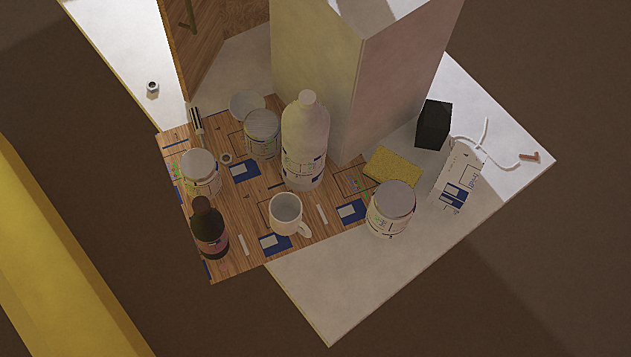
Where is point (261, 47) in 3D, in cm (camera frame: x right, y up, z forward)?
(-12.5, 30.2, 147.6)

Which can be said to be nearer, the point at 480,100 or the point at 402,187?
the point at 402,187

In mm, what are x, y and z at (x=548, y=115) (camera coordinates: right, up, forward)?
(897, 242, 2451)

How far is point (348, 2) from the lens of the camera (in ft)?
3.19

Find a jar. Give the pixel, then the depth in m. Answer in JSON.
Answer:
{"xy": [391, 209], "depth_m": 1.196}

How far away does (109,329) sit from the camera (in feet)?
4.51

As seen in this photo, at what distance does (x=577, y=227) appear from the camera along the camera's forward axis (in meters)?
2.27

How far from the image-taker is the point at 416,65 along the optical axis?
116.8 centimetres

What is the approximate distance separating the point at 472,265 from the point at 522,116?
2.121 ft

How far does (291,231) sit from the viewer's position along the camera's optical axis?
4.188 ft

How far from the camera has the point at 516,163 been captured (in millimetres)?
1379

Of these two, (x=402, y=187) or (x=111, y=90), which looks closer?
(x=402, y=187)

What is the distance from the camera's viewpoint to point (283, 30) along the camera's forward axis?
1.18 metres

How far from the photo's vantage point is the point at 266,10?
4.813ft

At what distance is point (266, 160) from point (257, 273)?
2.913 ft

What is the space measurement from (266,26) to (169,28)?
0.38m

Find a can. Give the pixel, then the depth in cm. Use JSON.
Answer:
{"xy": [262, 134], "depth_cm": 126.1}

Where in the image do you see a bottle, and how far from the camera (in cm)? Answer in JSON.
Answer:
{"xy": [304, 142], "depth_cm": 112.5}

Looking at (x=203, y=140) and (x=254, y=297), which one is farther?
(x=254, y=297)

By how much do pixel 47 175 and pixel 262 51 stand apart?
3.855 ft
